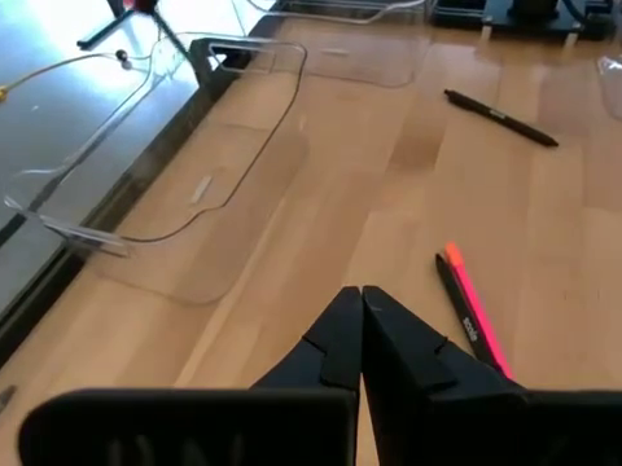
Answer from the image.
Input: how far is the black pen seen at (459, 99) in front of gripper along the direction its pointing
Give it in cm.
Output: 42.1cm.
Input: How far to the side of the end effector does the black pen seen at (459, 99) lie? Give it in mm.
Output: Right: 147mm.
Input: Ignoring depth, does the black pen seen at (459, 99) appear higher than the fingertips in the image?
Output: Yes.
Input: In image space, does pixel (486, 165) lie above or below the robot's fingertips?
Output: Above.
